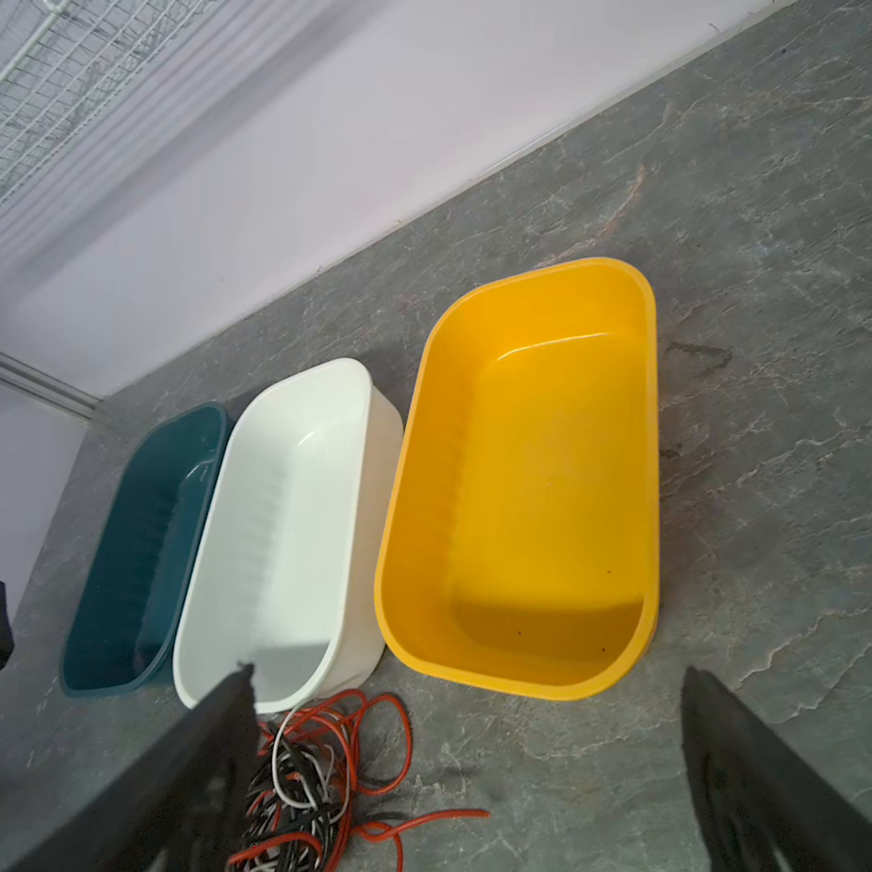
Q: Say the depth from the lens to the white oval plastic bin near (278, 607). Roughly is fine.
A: 16 inches
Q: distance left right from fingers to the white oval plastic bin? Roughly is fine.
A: 6 inches left
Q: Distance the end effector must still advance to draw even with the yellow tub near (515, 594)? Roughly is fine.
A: 7 inches
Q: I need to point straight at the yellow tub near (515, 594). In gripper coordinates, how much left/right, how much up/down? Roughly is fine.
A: 1 inch right, then 6 inches down
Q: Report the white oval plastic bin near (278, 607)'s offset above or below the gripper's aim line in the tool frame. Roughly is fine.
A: 9 inches down
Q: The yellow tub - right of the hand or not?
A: yep
